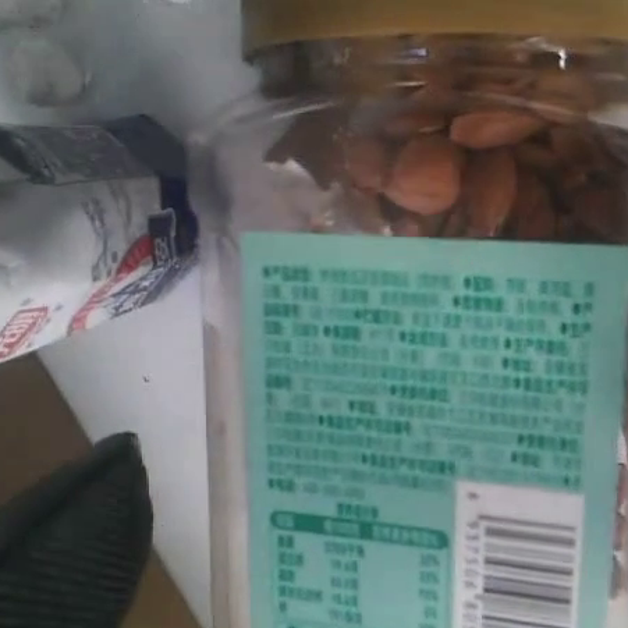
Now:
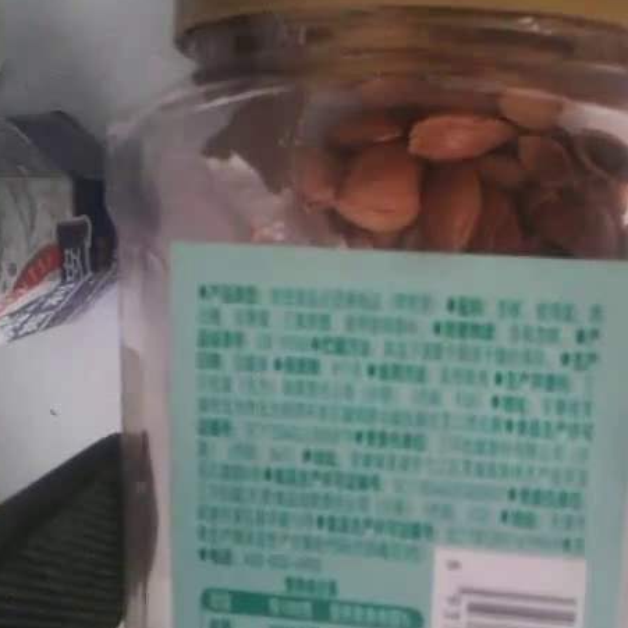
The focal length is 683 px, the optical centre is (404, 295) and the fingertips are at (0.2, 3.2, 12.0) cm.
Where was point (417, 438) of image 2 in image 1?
[441, 392]
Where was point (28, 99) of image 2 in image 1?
[116, 105]
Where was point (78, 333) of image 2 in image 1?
[166, 311]
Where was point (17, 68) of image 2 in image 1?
[105, 80]
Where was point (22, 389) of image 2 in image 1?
[119, 359]
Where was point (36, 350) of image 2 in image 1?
[133, 326]
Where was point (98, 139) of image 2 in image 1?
[179, 142]
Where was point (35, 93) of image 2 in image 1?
[121, 100]
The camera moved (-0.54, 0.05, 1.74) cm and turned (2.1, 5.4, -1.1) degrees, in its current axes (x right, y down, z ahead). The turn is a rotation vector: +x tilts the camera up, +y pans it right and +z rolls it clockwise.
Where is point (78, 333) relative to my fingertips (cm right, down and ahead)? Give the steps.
Match in image 1: (166, 311)
Lens distortion: small, but the shift is too small to rely on once the turn is undone
Depth ≈ 18.5 cm
Right of the camera = (x - centre x) * depth / focal length = (78 - 404) * 18.5 / 683 = -8.8 cm
Down from the camera = (y - centre y) * depth / focal length = (333 - 295) * 18.5 / 683 = 1.0 cm
Offset = (right, down, depth) - fingertips = (-8.8, 1.0, 18.5) - (0.2, 3.2, 12.0) = (-9.0, -2.2, 6.5) cm
Between the fingers? no
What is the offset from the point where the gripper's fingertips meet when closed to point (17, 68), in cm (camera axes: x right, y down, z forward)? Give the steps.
Match in image 1: (105, 80)
Lens distortion: small
Without the rotation = (105, 80) rotated by (-2.1, -5.4, 1.1) degrees = (33, 91)
Disparity in y = 91 - 68 = 23 px
Pixels from centre = 91 - 295 = -204 px
Depth = (focal length * move down - pixels from centre * move ahead) / disparity = (683 * 0.05 - (-204) * 1.74) / 23 = (34.15 - (-354.96)) / 23 = 389.11 / 23 = 16.9 cm
Right of the camera ≈ -9.4 cm
Down from the camera ≈ -5.5 cm
Offset = (right, down, depth) - fingertips = (-9.4, -5.5, 16.9) - (0.2, 3.2, 12.0) = (-9.6, -8.7, 4.9) cm
Between the fingers? no
